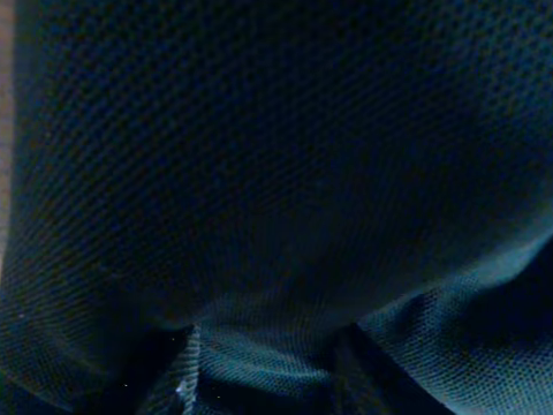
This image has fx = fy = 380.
camera image wise should i go up or down to be aiming at the garment located at 317,219
Answer:
Up
